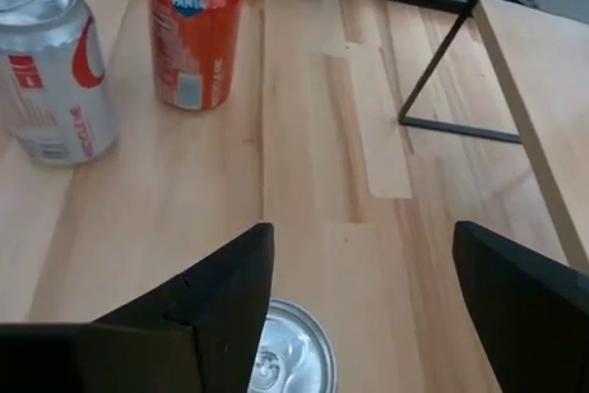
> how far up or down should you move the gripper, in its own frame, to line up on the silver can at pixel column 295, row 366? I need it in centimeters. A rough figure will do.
down by 7 centimeters
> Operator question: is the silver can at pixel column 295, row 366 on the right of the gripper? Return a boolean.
false
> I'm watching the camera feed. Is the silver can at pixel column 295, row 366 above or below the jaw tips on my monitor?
below
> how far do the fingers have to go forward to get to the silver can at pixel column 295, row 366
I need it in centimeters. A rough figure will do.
around 2 centimeters
